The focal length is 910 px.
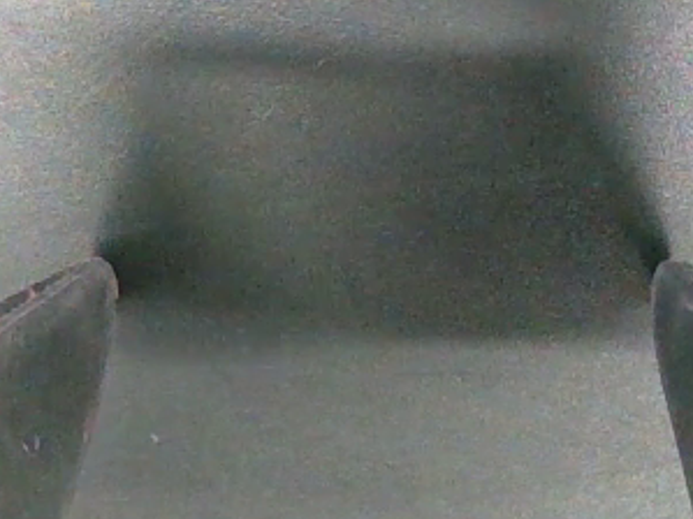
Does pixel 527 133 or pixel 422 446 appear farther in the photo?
pixel 422 446

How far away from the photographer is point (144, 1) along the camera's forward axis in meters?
0.13

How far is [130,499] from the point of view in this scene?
0.608 feet

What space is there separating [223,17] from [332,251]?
0.04 metres

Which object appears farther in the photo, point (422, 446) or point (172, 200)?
point (422, 446)

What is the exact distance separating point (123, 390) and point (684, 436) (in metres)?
0.10

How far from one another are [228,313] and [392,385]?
3.2 centimetres

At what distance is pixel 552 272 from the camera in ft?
0.50

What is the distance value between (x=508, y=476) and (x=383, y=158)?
72mm

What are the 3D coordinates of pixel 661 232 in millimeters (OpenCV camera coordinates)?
(52, -4, 146)

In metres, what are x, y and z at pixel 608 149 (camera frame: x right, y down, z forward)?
(0.041, -0.017, 0.139)

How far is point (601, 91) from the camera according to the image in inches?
5.26

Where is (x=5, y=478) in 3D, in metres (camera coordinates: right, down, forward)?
(-0.041, 0.026, 0.118)

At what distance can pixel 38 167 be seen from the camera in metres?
0.15

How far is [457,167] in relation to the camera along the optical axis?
0.467 ft

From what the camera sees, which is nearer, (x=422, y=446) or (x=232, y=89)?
(x=232, y=89)

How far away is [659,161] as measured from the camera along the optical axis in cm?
13.9

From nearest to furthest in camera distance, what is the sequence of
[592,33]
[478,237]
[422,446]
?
1. [592,33]
2. [478,237]
3. [422,446]

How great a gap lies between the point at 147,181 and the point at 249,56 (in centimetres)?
2.8

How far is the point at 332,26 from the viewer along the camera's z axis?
0.13 metres

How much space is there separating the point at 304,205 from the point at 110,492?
7.6 centimetres

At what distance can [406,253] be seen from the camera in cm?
15.1

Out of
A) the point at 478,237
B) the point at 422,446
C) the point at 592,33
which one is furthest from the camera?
the point at 422,446
